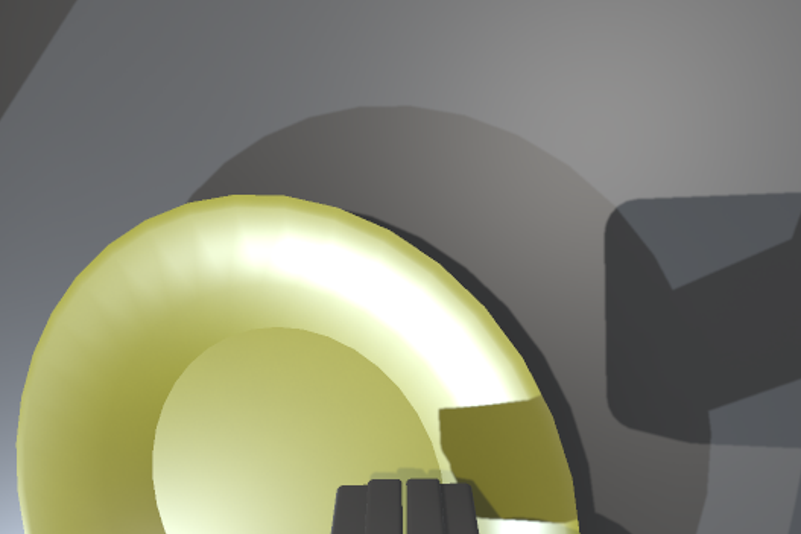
- claw tip to the plate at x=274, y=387 distance (cm): 4.6
- shift to point the gripper at the surface at x=70, y=238 (cm): left by 9.5, up by 4.5
- TCP advance needed to reach the surface at x=70, y=238 (cm): 6.3
- left-right and up-down from the tool axis to the surface at x=85, y=283 (cm): left by 8.0, up by 4.0
- range to the surface at x=85, y=283 (cm): 18.5
